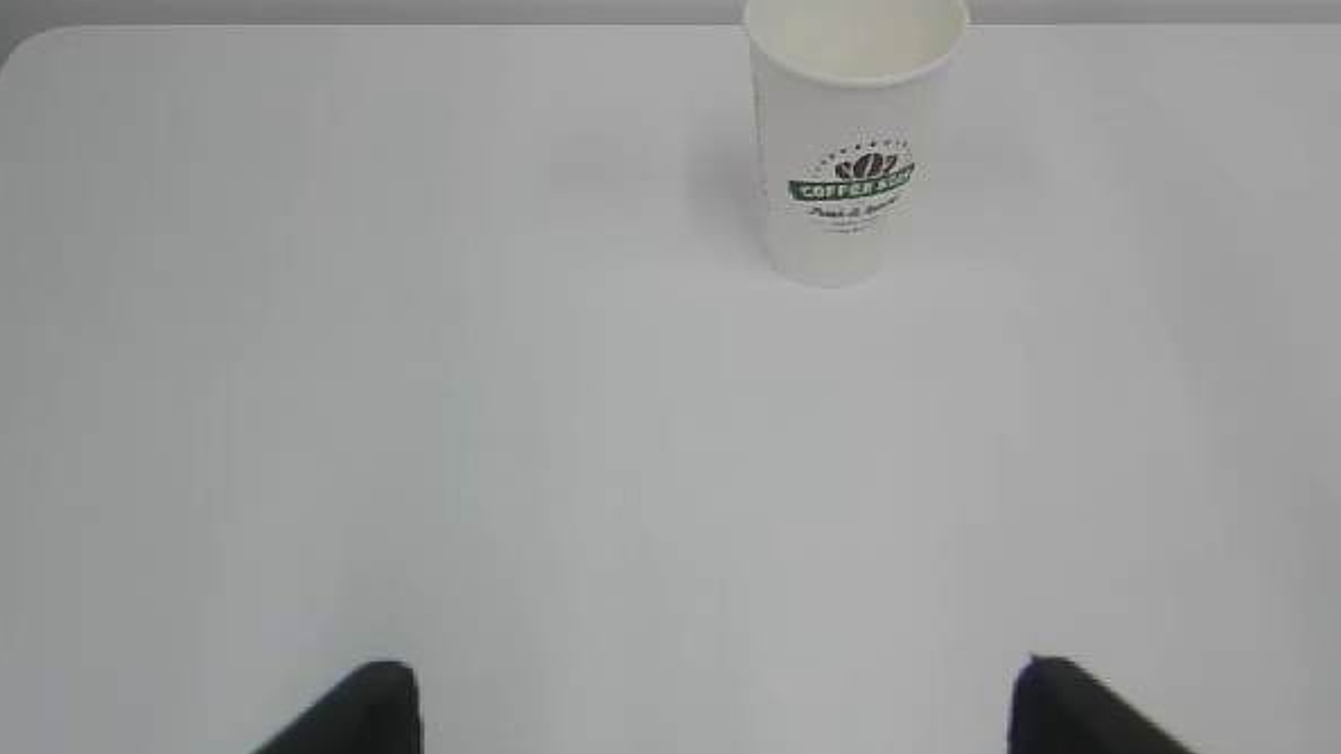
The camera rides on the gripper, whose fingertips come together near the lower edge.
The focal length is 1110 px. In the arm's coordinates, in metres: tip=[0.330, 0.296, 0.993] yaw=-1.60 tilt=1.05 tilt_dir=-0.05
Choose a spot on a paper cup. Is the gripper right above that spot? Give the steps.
Paper cup: pixel (852, 114)
Going straight down, the gripper lands: below the picture
Error right in the picture ≈ 0.061 m
Error up in the picture ≈ 0.327 m
Picture right, in the arm's axes = (cos(yaw), sin(yaw)) = (cos(-1.60), sin(-1.60)) = (-0.029, -1.000)
Picture up, in the arm's axes = (-sin(yaw), cos(yaw)) = (1.000, -0.029)
Move = error right · picture right + error up · picture up = 0.061 · (-0.029, -1.000) + 0.327 · (1.000, -0.029) = (0.325, -0.070) m
New position = tip + move = (0.330, 0.296) + (0.325, -0.070) = (0.655, 0.226) m
Distance to move = √(0.325² + (-0.070)²) = 0.332 m
Lined up (within 0.02 m)? 0.332 ≥ 0.02, so no
